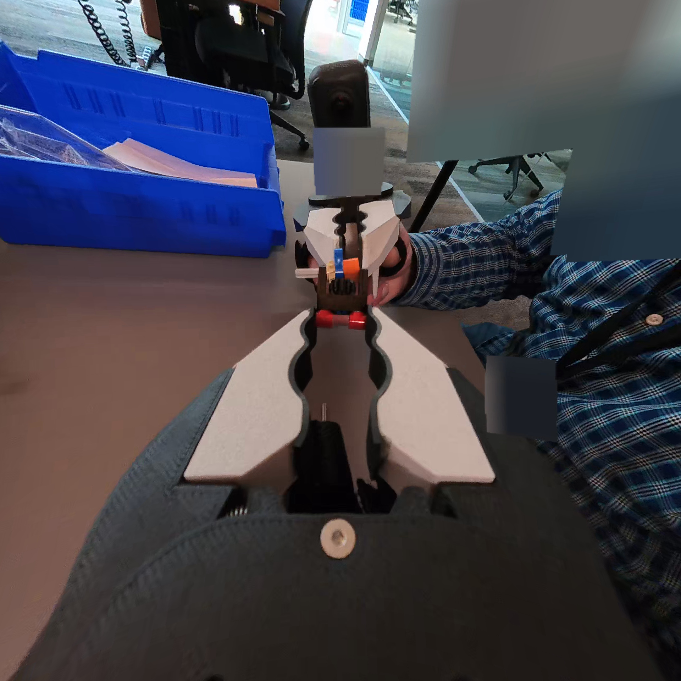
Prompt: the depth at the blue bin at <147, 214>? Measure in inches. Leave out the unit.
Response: 11.4

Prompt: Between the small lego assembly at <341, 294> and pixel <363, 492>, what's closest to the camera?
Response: small lego assembly at <341, 294>

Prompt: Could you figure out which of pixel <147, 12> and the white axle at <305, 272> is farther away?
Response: pixel <147, 12>

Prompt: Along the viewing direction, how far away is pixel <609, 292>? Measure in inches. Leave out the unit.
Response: 10.7

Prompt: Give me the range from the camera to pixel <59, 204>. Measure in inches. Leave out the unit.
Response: 10.4

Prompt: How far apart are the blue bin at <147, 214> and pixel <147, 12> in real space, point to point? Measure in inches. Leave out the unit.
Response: 125.5

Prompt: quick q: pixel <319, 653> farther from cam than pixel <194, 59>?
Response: no

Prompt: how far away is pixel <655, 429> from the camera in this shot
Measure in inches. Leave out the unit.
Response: 8.4

